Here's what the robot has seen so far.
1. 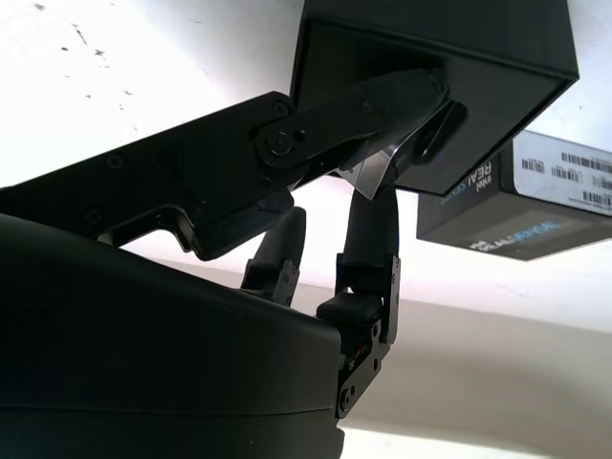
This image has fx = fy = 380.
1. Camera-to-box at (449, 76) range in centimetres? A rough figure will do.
13 cm
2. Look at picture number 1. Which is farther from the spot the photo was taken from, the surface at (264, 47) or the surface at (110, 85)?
the surface at (110, 85)
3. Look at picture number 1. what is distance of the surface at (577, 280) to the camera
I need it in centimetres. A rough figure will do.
45 cm
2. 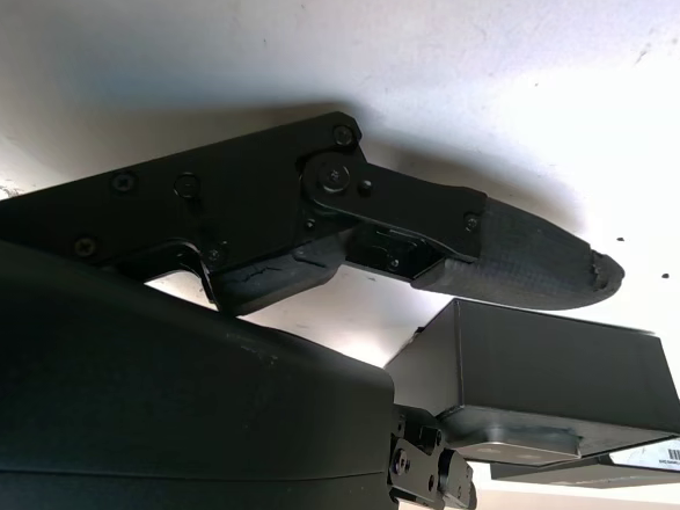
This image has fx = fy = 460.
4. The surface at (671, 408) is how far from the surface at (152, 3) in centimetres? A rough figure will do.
19 cm
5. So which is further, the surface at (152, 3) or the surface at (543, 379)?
the surface at (543, 379)
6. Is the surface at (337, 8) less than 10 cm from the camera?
yes
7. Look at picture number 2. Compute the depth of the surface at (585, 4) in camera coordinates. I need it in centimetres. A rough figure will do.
7 cm
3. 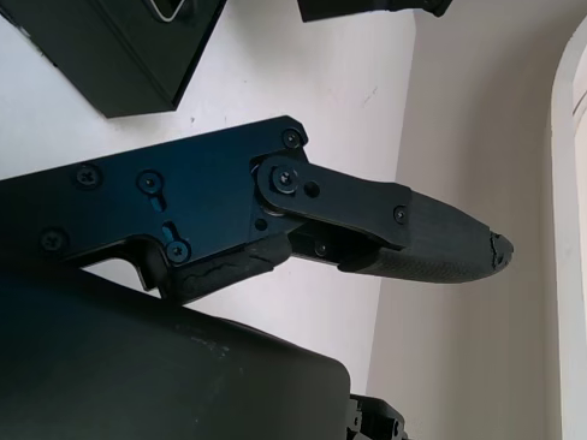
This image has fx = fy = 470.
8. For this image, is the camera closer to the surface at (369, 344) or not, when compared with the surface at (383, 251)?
no
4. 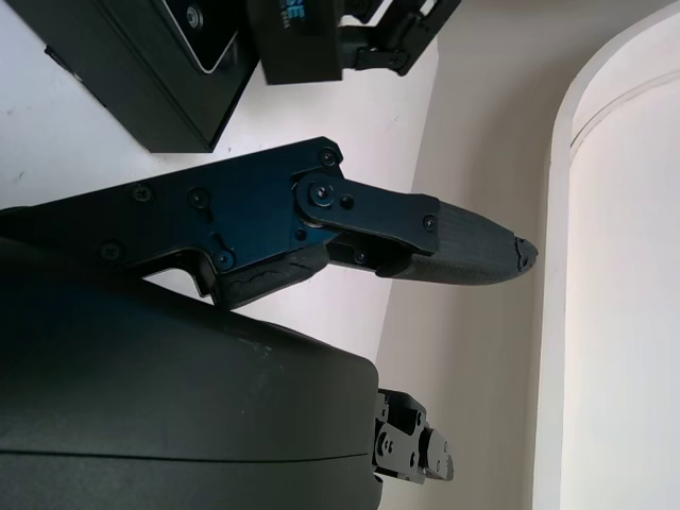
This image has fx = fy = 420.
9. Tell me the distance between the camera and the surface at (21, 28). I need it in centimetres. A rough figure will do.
15 cm
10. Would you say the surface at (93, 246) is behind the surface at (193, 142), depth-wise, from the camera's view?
no
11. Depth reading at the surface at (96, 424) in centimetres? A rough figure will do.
5 cm
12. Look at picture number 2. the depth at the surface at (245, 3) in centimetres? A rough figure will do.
8 cm
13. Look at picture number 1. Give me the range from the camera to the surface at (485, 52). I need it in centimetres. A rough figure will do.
12 cm
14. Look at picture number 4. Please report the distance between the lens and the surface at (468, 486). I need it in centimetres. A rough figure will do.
55 cm
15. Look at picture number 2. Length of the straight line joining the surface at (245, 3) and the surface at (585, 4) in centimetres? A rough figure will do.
5 cm
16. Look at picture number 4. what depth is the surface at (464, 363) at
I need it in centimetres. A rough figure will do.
62 cm
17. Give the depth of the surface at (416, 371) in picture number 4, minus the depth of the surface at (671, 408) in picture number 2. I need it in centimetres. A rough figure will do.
49 cm
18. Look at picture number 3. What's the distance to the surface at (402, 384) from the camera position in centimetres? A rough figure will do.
61 cm
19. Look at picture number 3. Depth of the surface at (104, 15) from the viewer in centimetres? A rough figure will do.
17 cm
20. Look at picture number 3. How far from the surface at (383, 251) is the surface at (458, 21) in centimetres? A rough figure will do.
102 cm
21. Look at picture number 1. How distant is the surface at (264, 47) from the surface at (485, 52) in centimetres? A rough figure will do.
9 cm
